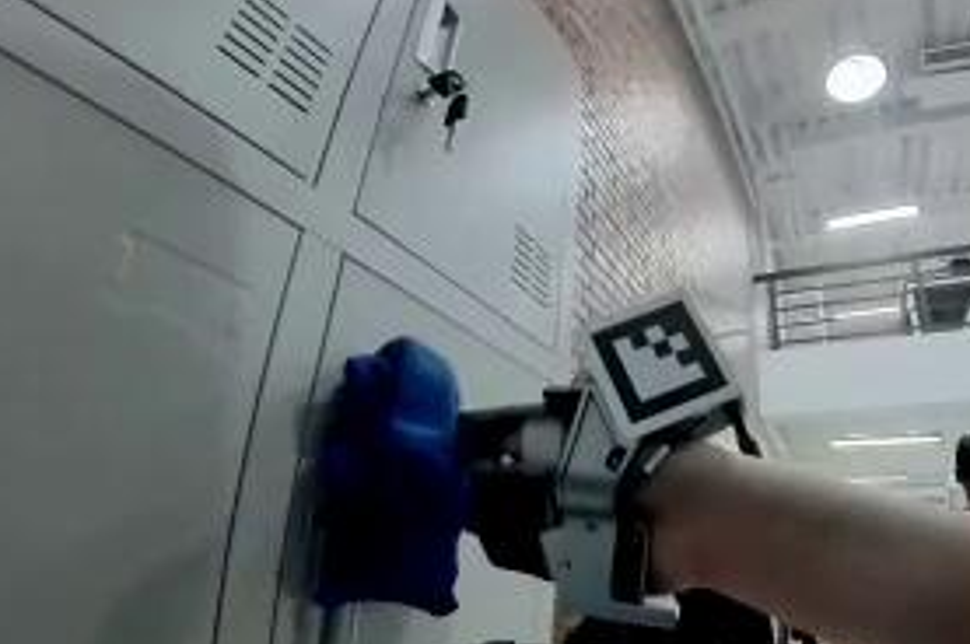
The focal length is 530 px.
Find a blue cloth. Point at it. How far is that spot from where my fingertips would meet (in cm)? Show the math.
Where the fingertips would meet: at (552, 638), depth ~ 11.0 cm
Blue cloth: at (393, 474), depth ~ 25.5 cm
Ahead = object depth - fingertip depth = 25.5 - 11.0 = 14.5 cm
Right of the fingertips ~ -6.8 cm
Down from the fingertips ~ -1.5 cm
Straight-line distance = sqrt(ahead**2 + right**2 + down**2) = sqrt(14.5**2 + (-6.8)**2 + (-1.5)**2) = 16.1 cm
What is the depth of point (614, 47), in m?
2.230
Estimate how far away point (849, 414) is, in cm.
432.4
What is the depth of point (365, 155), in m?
0.322
